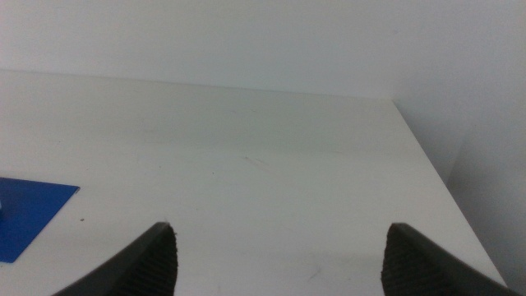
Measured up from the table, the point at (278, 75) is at 3.4 cm.
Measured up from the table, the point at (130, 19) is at 10.9 cm.
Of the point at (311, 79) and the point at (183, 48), the point at (311, 79) is lower.
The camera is 23.7 cm above the table.
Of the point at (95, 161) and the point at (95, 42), the point at (95, 42) is higher.
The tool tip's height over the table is 15.1 cm.
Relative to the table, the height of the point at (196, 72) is 2.8 cm.
